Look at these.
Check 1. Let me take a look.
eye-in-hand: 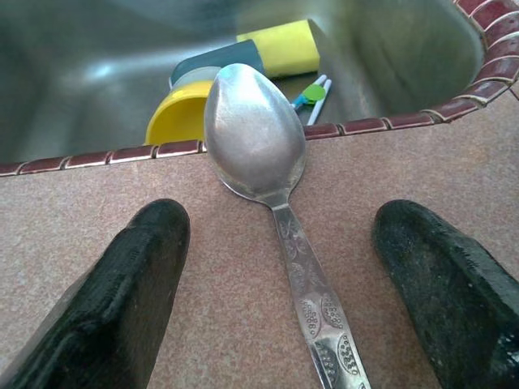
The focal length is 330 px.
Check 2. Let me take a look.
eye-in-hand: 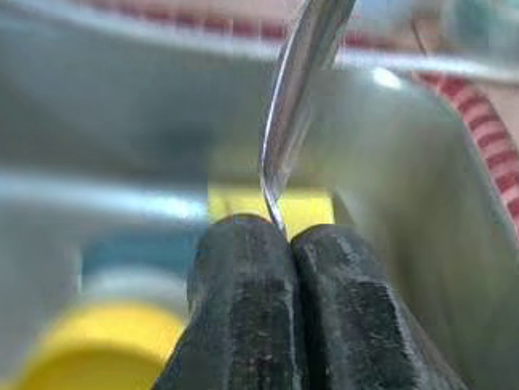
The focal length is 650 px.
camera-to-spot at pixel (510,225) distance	31 cm
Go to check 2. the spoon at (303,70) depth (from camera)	11 cm
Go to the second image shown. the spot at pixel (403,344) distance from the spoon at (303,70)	6 cm
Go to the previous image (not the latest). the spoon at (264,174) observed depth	11 cm
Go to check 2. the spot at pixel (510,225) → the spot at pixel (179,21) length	24 cm
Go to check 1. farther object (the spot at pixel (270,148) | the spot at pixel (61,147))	the spot at pixel (61,147)
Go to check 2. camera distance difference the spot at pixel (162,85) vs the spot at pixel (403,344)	37 cm
